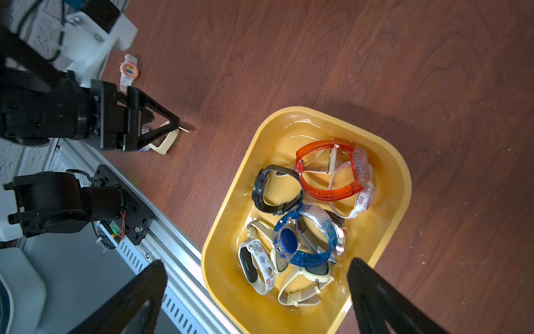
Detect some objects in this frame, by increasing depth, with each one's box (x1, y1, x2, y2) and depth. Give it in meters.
cream strap watch: [328, 162, 375, 219]; 0.211 m
red transparent watch: [295, 139, 364, 202]; 0.215 m
cream strap watch: [278, 263, 333, 307]; 0.220 m
blue transparent watch: [273, 203, 337, 267]; 0.238 m
black wristband: [252, 165, 304, 215]; 0.244 m
cream strap watch: [247, 219, 288, 276]; 0.246 m
yellow plastic tray: [201, 107, 412, 334]; 0.261 m
cream strap watch: [238, 231, 275, 295]; 0.267 m
white orange watch: [119, 54, 139, 92]; 0.397 m

